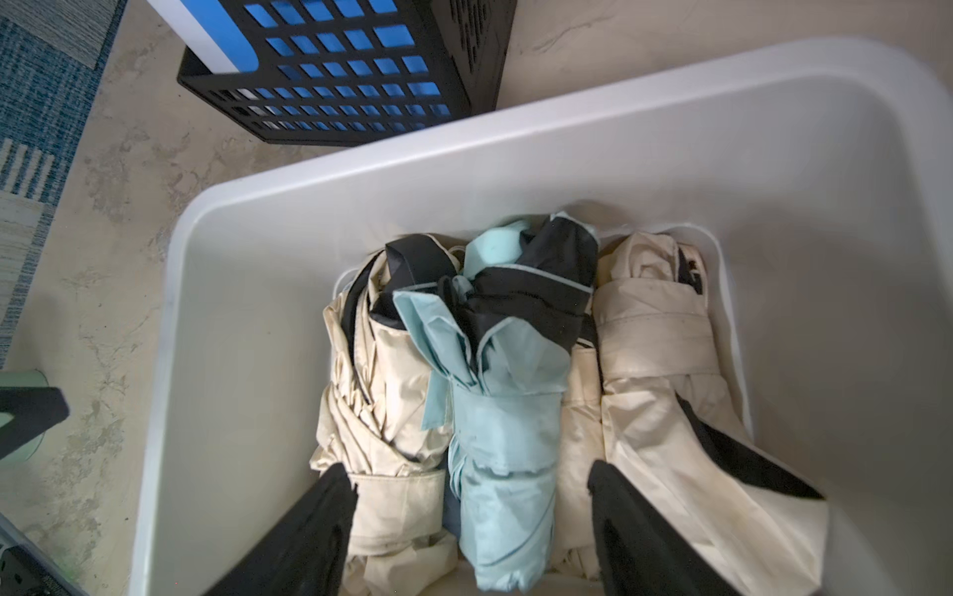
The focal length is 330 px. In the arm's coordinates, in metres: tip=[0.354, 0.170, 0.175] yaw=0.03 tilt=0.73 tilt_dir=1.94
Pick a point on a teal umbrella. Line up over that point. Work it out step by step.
Teal umbrella: pixel (508, 411)
Going straight down, the gripper lands at: (509, 448)
Offset right in the picture ≈ 0.000 m
Offset up in the picture ≈ 0.014 m
Picture right, in the arm's axes = (cos(yaw), sin(yaw)) = (cos(0.03), sin(0.03)) = (1.000, 0.030)
Picture up, in the arm's axes = (-sin(yaw), cos(yaw)) = (-0.030, 1.000)
Move = offset right × picture right + offset up × picture up = 0.000 × (1.000, 0.030) + 0.014 × (-0.030, 1.000) = (0.000, 0.014) m
Target = tip + move = (0.354, 0.170) + (0.000, 0.014) = (0.354, 0.184) m
Length of the move = √(0.000² + 0.014²) = 0.014 m
Lined up before the move (within 0.02 m)? 0.014 < 0.02, so yes
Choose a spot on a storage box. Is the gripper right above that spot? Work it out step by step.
Storage box: pixel (516, 155)
Going straight down, the gripper lands at: (509, 448)
Offset right in the picture ≈ 0.010 m
Offset up in the picture ≈ 0.112 m
Picture right, in the arm's axes = (cos(yaw), sin(yaw)) = (cos(0.03), sin(0.03)) = (1.000, 0.030)
Picture up, in the arm's axes = (-sin(yaw), cos(yaw)) = (-0.030, 1.000)
Move = offset right × picture right + offset up × picture up = 0.010 × (1.000, 0.030) + 0.112 × (-0.030, 1.000) = (0.007, 0.112) m
Target = tip + move = (0.354, 0.170) + (0.007, 0.112) = (0.361, 0.282) m
Length of the move = √(0.007² + 0.112²) = 0.112 m
Lined up (within 0.02 m)? 0.112 ≥ 0.02, so no
